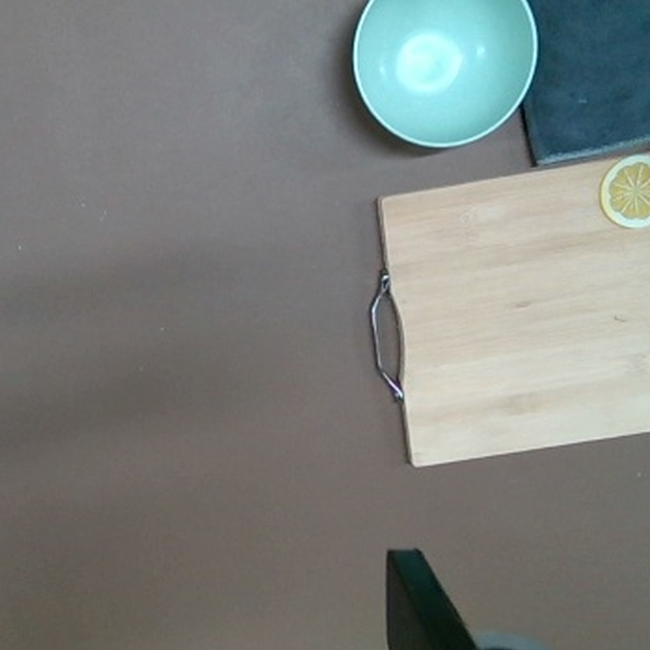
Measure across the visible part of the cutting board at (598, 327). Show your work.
Physical size ≈ 23.6 cm
Opposite edges: (575, 165), (615, 436)
Apparent size = √((615 - 575)² + (436 - 165)²) = 274 px
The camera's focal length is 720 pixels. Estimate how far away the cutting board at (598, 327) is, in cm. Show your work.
Depth = focal length · physical size / apparent size = 720 · 23.6 / 274 = 62.0 cm
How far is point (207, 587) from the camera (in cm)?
66.0
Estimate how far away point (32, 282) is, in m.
0.61
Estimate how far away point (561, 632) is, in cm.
66.4
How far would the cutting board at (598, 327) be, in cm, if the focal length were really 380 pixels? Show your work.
Depth = focal length · physical size / apparent size = 380 · 23.6 / 274 = 32.7 cm
